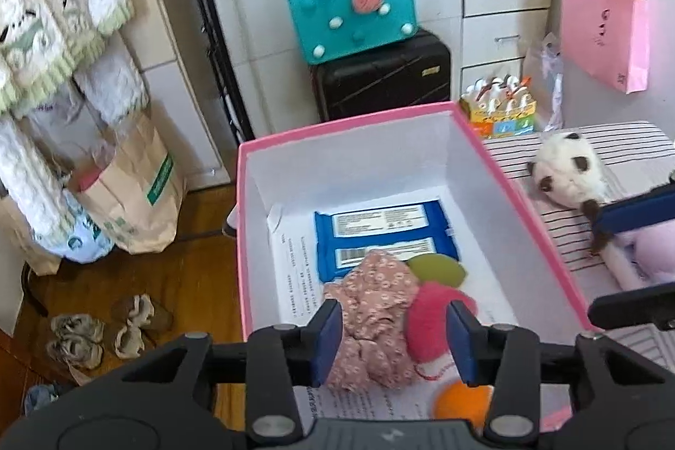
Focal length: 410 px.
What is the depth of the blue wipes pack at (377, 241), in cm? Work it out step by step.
Actual size ~ 12.3 cm
Edge pixels: (316, 247), (451, 234)
Size in the image = sqrt((451 - 316)**2 + (247 - 234)**2) = 136 px
Depth = focal length * actual size / size in the image = 410 * 12.3 / 136 = 37.1 cm
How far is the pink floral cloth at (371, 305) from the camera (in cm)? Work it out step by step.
Actual size ~ 9.9 cm
Edge pixels: (371, 251), (371, 383)
Size in the image = 383 - 251 = 132 px
Depth = focal length * actual size / size in the image = 410 * 9.9 / 132 = 30.8 cm
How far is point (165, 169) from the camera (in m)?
1.00
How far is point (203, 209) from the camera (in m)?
1.27
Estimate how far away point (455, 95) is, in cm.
129.7
